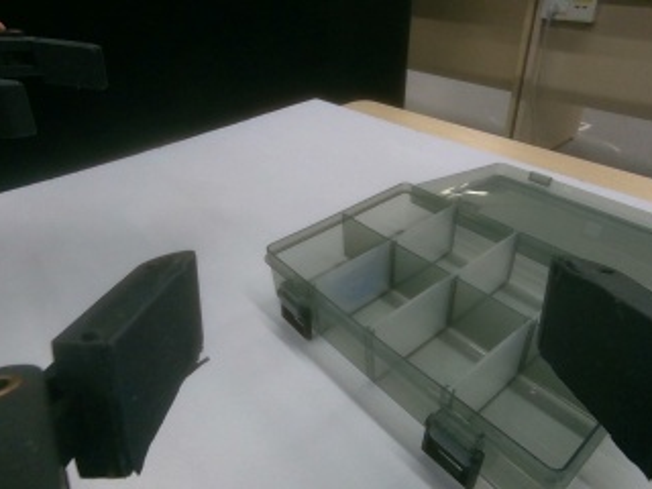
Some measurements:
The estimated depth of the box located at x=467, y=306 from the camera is 0.248 metres.
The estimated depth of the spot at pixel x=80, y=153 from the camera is 0.719 metres.
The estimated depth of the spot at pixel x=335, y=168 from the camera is 0.471 metres.
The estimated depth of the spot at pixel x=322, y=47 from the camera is 1.021 metres.
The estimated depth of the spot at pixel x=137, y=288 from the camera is 0.071 metres.
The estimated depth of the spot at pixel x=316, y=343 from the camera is 0.266 metres.
